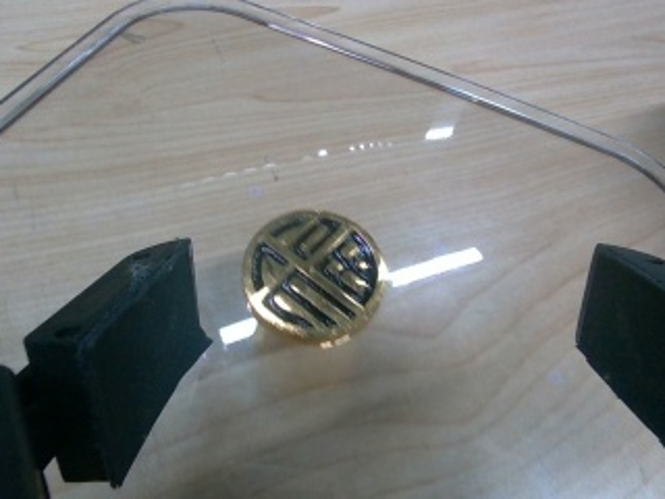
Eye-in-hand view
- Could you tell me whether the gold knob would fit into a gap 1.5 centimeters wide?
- No.
